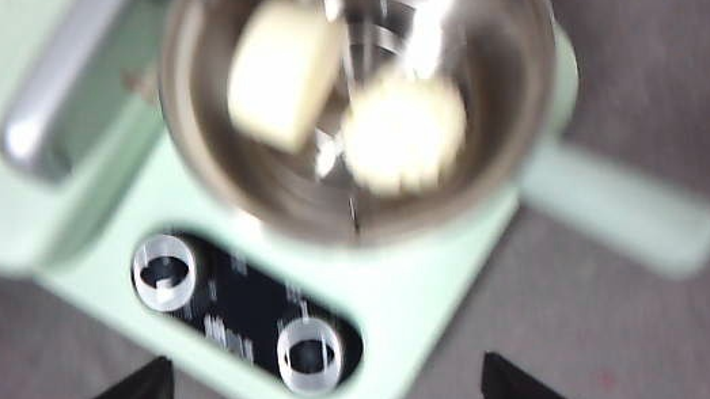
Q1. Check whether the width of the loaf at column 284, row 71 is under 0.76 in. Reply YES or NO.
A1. NO

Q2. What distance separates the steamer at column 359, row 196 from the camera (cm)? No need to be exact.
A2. 26 cm

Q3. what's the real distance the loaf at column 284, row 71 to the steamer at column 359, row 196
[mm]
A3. 62 mm

